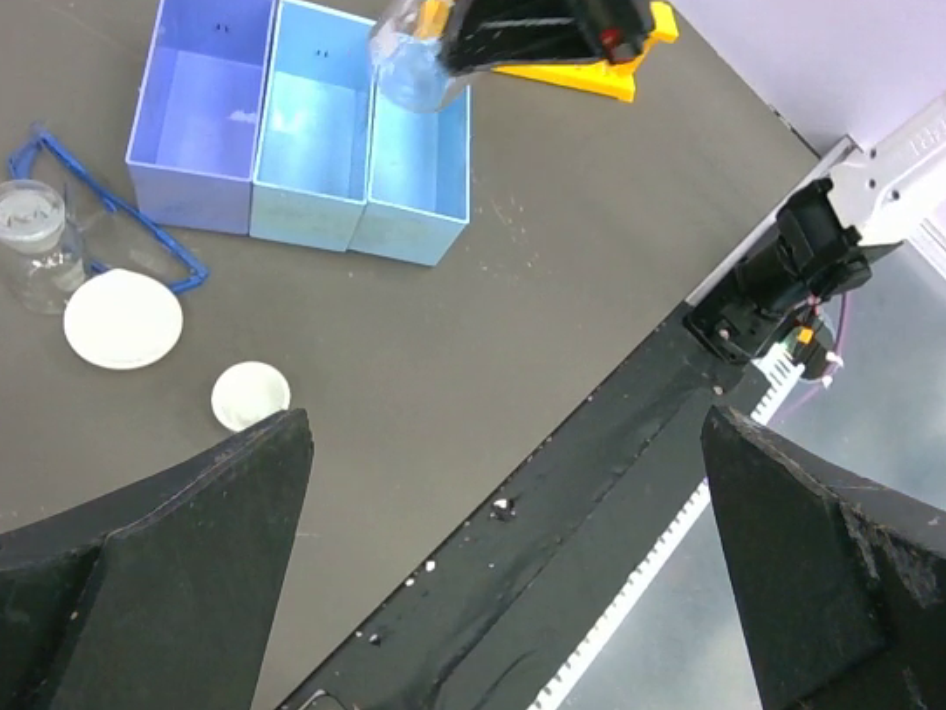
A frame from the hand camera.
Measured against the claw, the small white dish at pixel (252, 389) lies left.
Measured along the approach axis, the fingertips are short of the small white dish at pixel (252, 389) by 17 cm.
